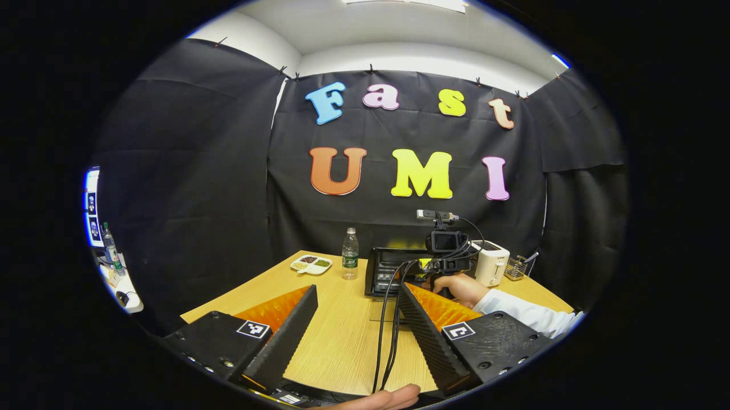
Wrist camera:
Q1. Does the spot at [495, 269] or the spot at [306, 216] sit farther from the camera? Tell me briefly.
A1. Farther: the spot at [306, 216]

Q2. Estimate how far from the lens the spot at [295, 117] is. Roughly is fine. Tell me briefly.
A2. Roughly 90 cm from the viewpoint.

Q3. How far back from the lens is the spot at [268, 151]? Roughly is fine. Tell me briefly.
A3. Around 89 cm.

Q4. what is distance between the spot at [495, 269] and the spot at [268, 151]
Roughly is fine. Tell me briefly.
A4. Estimated: 122 cm.

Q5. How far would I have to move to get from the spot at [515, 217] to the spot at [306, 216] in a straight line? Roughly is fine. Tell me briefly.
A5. Estimated: 118 cm.

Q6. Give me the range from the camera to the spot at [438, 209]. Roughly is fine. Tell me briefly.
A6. Somewhere near 86 cm.

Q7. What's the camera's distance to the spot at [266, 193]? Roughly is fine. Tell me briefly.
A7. Close to 90 cm.

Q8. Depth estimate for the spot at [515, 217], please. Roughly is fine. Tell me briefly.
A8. Maybe 77 cm.

